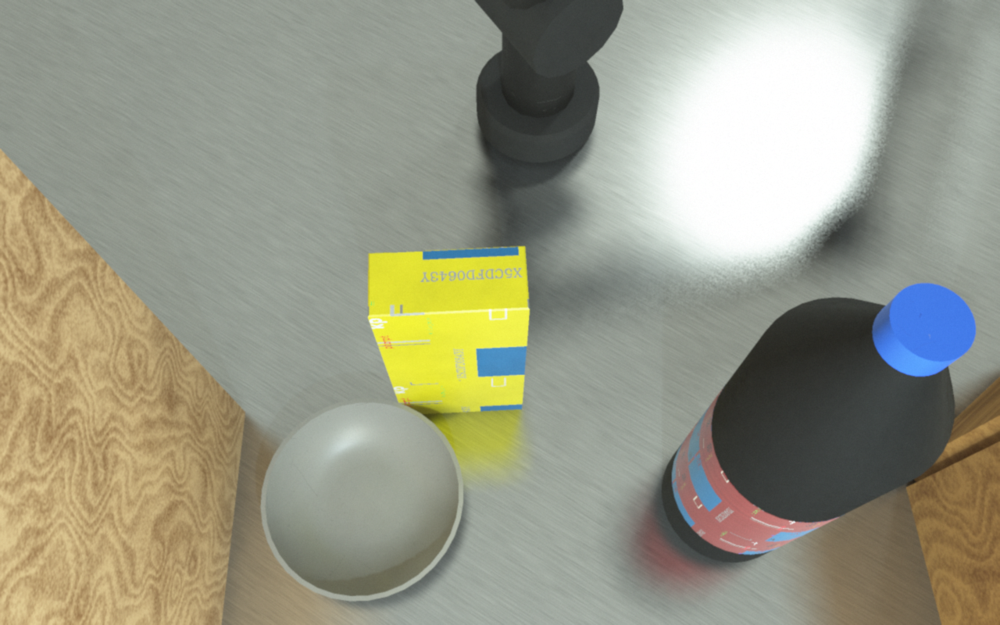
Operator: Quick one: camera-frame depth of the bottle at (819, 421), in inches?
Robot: 14.1 inches
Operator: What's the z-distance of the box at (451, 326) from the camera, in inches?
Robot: 18.7 inches
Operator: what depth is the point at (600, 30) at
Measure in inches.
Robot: 23.5 inches
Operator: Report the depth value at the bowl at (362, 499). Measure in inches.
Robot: 23.5 inches
